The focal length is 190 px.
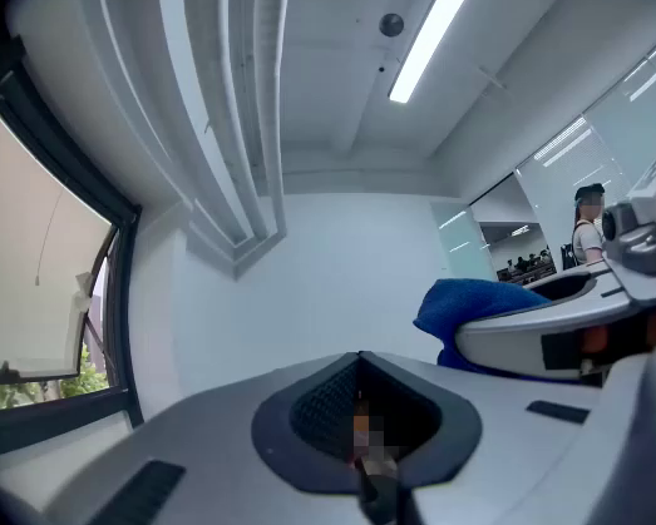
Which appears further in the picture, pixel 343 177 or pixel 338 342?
pixel 343 177

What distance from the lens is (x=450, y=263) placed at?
6.888 ft

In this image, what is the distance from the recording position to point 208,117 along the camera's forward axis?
2.172 ft

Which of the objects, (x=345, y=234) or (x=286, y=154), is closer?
(x=345, y=234)

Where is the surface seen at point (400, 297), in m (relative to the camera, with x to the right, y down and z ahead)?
(0.757, 0.376, 1.871)

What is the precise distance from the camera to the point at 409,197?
2329 mm

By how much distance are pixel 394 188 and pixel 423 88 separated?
136.2 cm

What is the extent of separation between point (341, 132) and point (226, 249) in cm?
190.1

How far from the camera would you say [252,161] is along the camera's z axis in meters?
2.21

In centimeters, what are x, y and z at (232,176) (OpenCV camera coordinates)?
(-59.1, -51.7, 104.8)

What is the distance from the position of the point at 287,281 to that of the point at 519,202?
3.12 metres

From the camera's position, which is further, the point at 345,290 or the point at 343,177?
the point at 343,177

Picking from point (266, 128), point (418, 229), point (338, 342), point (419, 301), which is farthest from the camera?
point (418, 229)

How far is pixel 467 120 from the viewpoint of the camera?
1859mm

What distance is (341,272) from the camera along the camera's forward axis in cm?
186.8

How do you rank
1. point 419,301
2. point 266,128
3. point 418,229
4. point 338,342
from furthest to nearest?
point 418,229
point 419,301
point 338,342
point 266,128

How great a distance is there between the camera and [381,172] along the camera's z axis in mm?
2465

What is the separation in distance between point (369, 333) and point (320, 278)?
2.320ft

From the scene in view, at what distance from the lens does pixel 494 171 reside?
1807 millimetres

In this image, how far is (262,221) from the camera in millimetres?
1610

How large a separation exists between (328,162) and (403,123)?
3.928 ft

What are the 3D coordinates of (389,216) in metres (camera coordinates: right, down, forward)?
(0.742, -0.569, 2.175)

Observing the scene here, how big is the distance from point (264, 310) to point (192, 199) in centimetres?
108.1
